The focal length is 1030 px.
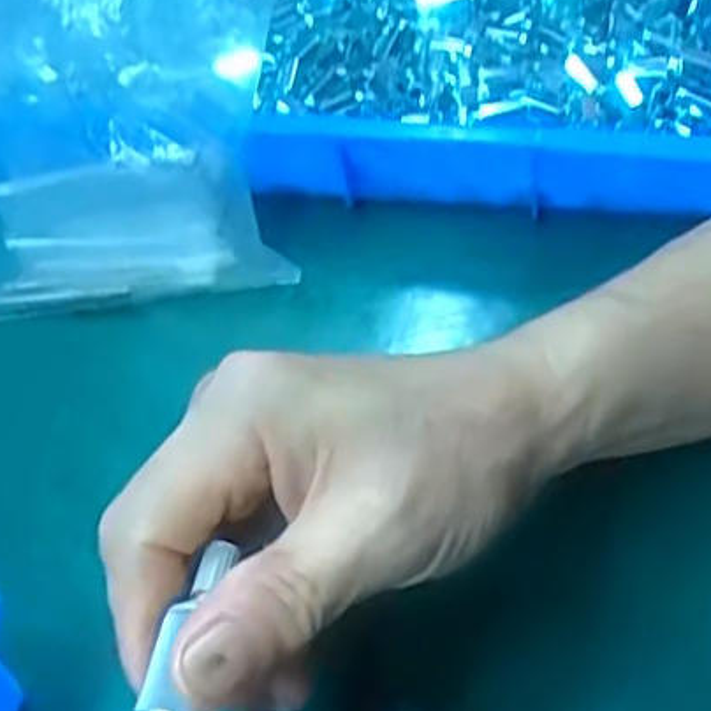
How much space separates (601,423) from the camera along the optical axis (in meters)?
0.288

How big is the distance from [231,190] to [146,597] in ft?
0.708

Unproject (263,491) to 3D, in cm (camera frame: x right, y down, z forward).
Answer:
(-2.3, 3.4, 25.8)

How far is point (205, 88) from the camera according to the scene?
408mm

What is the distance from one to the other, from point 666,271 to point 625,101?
6.25 inches

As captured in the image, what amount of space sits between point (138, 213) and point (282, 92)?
10.7 cm

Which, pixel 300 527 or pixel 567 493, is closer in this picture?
pixel 300 527

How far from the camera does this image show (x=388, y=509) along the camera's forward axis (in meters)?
0.245

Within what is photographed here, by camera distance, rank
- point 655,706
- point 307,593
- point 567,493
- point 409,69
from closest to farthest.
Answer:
point 307,593
point 655,706
point 567,493
point 409,69

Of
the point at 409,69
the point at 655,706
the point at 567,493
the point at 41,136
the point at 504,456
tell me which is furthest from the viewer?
the point at 409,69

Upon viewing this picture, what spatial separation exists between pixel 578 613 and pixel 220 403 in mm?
136

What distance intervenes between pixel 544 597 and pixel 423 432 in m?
0.090

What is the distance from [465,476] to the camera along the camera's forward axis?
259 mm

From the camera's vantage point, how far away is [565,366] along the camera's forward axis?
287 millimetres

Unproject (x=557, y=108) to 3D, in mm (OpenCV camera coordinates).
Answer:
(88, -109, 450)

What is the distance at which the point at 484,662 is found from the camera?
30.9 cm

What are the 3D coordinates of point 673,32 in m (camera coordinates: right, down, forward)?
(0.144, -0.146, 0.459)

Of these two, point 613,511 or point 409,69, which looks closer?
point 613,511

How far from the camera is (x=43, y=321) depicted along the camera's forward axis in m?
0.446

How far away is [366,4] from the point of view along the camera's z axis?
1.687 ft

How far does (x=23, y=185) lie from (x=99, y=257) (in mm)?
39

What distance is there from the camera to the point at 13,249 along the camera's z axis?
43.0 centimetres

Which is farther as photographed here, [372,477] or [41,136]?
[41,136]
